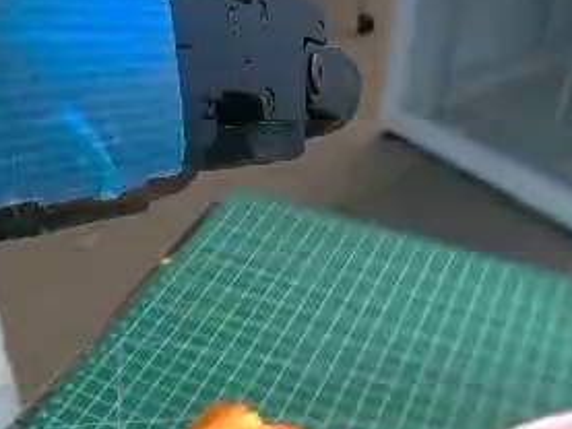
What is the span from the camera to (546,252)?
163.7 centimetres

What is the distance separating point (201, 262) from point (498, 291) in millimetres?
154

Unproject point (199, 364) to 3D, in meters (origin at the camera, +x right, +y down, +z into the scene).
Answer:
(-0.040, 0.069, 0.369)

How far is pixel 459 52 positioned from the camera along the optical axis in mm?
1865

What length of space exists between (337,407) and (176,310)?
9.8 cm

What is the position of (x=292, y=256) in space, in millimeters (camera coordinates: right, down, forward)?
(2, 24, 441)

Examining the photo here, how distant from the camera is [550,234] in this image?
66.49 inches

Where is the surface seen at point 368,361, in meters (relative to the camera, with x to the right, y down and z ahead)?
(0.038, 0.069, 0.378)

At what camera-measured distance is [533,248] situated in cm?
164.8

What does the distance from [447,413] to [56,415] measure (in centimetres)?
17.0

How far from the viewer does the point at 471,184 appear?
1835 millimetres

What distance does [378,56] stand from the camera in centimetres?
230.4

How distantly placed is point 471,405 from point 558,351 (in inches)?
2.32

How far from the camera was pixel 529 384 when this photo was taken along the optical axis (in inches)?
14.67

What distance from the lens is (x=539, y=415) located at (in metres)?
0.36

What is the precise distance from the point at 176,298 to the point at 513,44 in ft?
4.87

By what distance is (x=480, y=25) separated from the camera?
1801 mm
